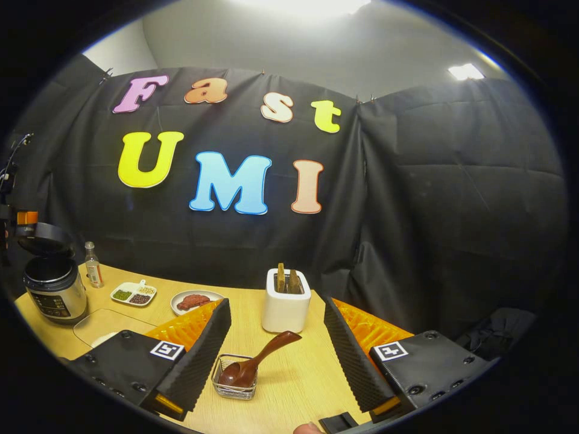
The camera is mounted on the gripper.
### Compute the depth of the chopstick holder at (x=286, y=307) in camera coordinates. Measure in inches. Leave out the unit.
17.8

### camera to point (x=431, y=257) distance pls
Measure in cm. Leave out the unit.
65.9

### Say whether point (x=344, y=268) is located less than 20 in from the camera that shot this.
No

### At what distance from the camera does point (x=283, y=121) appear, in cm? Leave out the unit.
97.3

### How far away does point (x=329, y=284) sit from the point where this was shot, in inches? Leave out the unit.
38.3

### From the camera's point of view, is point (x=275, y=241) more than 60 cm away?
Yes

